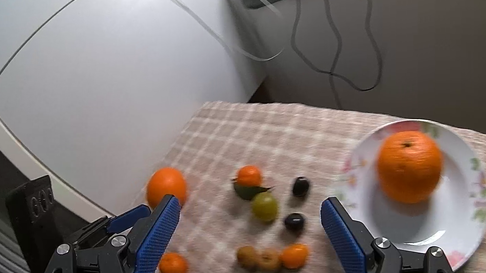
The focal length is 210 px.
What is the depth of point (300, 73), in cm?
62.0
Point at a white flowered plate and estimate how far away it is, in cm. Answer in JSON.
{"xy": [418, 230], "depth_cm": 14.9}
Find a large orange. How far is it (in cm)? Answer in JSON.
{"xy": [409, 157], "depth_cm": 14.9}
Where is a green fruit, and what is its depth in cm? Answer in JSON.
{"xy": [263, 203], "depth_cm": 23.4}
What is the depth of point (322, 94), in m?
0.630
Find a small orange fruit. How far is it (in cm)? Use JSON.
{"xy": [173, 265], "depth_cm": 22.5}
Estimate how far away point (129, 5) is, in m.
0.335
